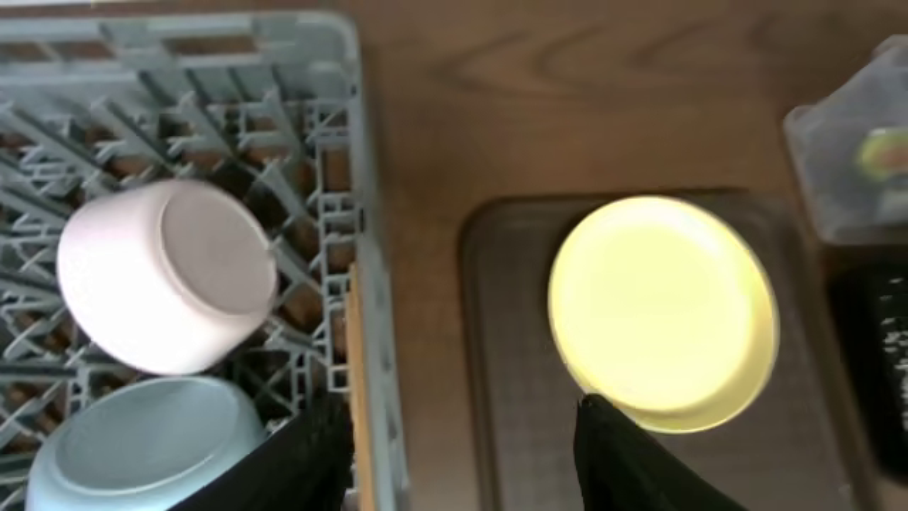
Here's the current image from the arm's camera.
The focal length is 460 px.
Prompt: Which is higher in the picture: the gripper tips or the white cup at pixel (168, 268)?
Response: The white cup at pixel (168, 268).

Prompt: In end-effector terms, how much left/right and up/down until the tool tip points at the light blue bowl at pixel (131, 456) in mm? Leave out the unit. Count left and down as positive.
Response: [157, 112]

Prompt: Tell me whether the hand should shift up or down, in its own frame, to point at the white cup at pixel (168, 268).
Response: down

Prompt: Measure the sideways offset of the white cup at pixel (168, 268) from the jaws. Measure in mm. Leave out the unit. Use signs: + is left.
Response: 146

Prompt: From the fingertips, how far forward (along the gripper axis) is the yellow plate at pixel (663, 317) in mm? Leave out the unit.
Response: 244

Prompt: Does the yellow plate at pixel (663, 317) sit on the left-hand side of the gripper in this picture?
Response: No.

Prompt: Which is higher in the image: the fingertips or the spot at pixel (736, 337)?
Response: The spot at pixel (736, 337).

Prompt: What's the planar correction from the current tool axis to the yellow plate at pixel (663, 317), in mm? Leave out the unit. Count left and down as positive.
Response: [-168, 138]

